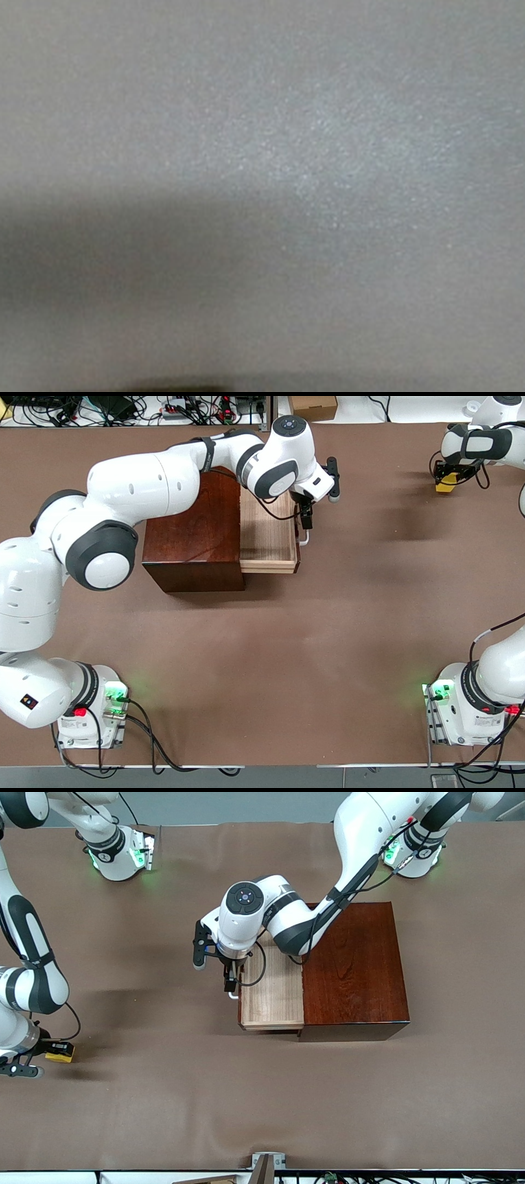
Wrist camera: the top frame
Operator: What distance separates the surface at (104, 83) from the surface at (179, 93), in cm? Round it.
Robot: roughly 2 centimetres
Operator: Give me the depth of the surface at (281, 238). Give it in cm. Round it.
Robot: roughly 18 centimetres
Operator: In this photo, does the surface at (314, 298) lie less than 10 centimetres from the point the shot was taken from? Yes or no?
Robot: no
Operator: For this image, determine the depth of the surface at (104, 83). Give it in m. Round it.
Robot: roughly 0.18 metres
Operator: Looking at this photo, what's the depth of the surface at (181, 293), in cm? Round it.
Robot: roughly 18 centimetres
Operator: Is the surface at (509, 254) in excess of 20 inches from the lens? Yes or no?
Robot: no
